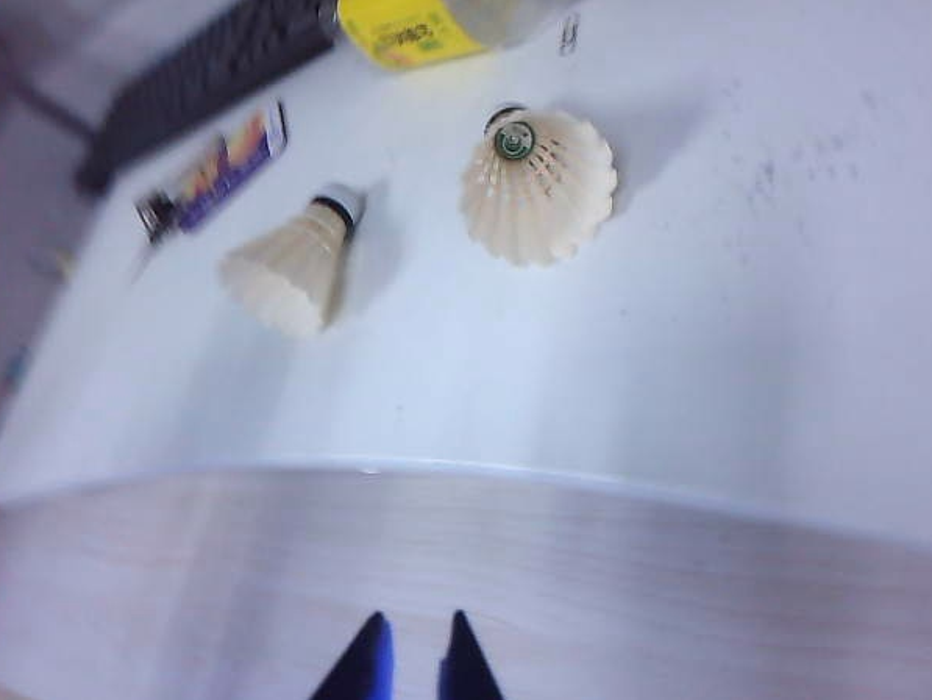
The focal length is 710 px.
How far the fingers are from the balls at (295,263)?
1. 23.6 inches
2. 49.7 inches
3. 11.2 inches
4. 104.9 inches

3. 11.2 inches

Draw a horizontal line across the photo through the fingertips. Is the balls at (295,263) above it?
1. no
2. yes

2. yes

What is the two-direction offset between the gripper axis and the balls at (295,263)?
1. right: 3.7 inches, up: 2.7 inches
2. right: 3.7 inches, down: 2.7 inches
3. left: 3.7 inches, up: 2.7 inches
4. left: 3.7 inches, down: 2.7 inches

4. left: 3.7 inches, down: 2.7 inches

